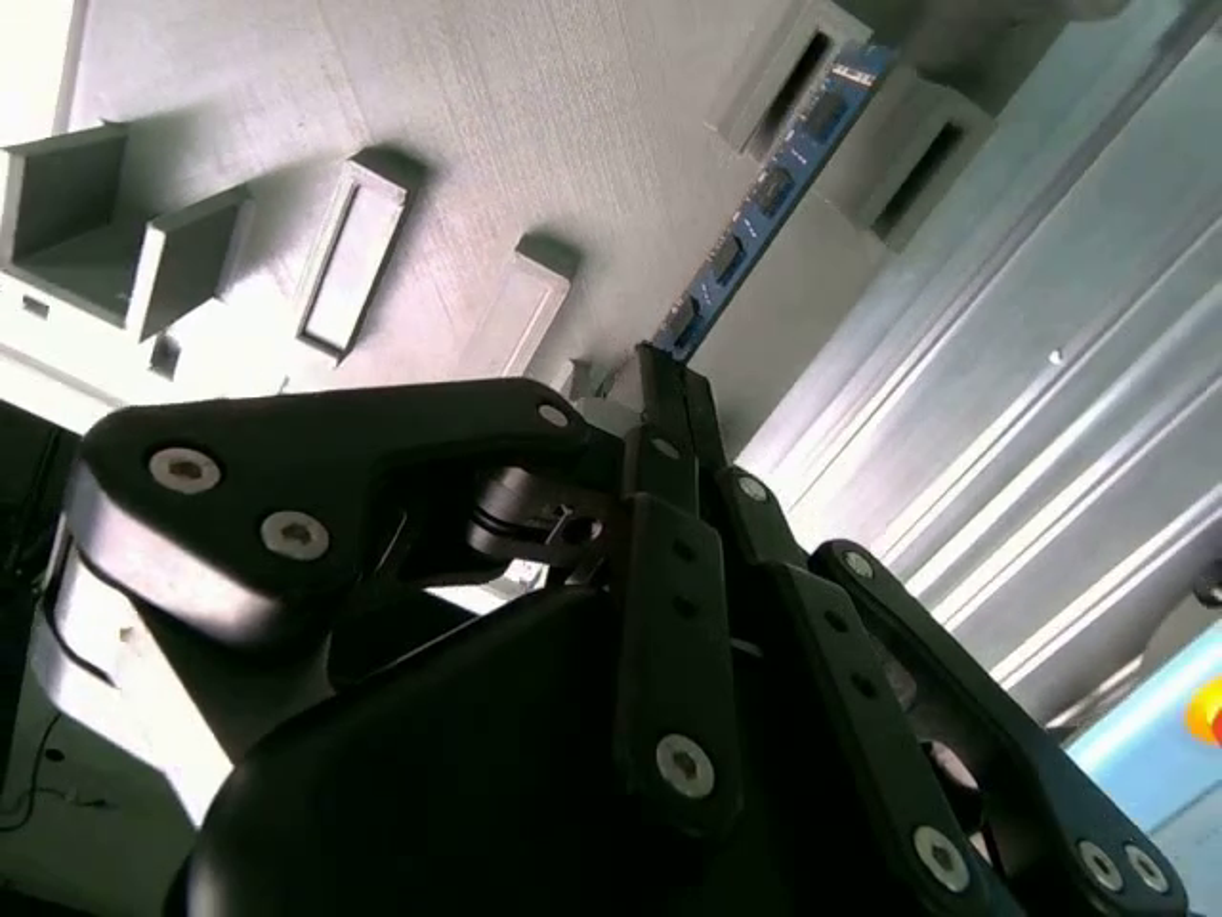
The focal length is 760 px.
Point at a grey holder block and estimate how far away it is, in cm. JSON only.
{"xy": [375, 190], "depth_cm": 19.2}
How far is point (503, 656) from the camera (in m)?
0.077
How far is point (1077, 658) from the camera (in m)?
0.282
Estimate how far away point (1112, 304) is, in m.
0.215
